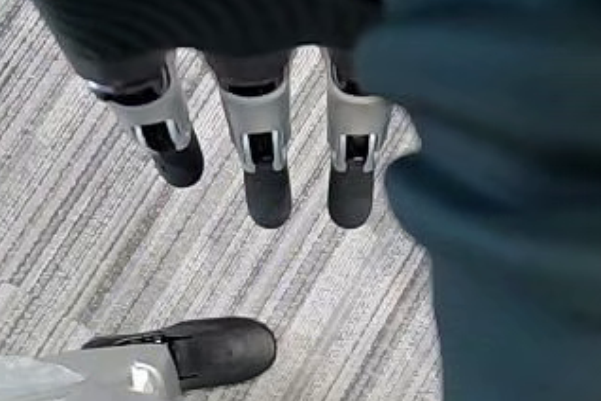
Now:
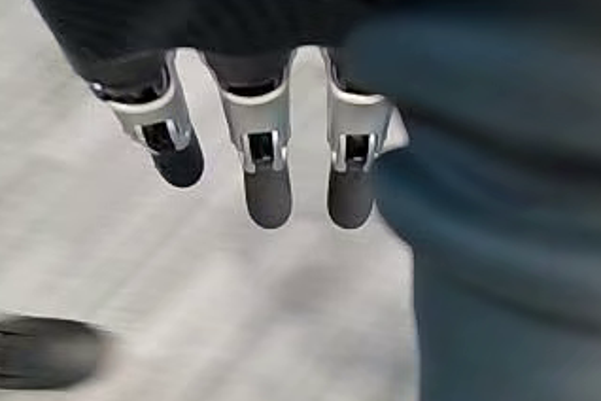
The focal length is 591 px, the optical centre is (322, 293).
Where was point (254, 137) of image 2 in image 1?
on the gripper
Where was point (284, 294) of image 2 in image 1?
hidden
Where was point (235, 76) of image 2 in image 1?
on the gripper
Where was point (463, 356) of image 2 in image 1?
on the gripper
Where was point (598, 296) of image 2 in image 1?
on the gripper
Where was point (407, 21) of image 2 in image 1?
on the gripper
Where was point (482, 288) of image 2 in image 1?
on the gripper
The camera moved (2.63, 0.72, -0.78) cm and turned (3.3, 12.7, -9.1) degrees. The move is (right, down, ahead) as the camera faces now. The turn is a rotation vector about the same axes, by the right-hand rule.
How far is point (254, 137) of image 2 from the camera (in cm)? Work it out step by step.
In image 1: it moves with the camera, so can't triangulate
Depth by eye ≈ 16.7 cm
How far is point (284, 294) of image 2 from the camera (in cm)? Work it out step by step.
In image 1: hidden, so can't triangulate
Depth by eye ≈ 62.8 cm
